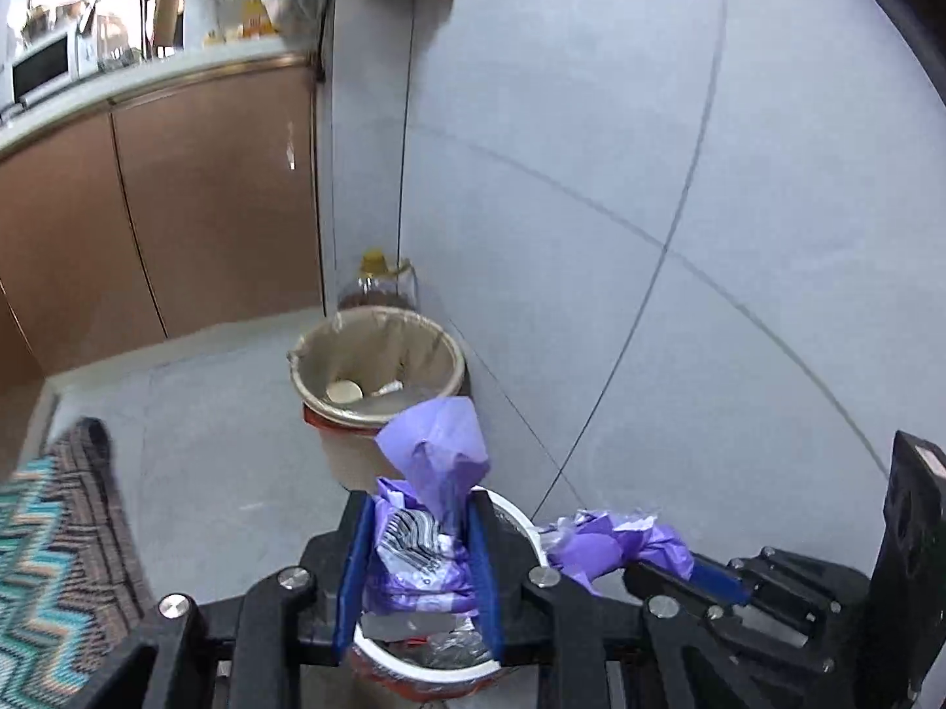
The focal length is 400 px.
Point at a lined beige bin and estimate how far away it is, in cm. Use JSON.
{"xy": [372, 347], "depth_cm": 75.1}
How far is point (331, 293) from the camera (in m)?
1.00
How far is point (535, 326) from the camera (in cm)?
45.6
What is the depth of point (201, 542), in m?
0.65
